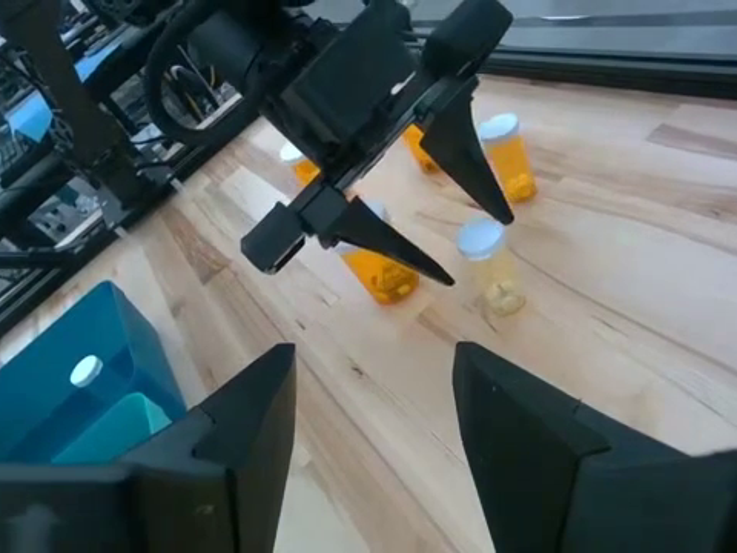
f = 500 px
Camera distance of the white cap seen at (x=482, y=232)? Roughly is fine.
0.28 m

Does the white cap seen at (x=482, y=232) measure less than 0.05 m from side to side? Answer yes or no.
Yes

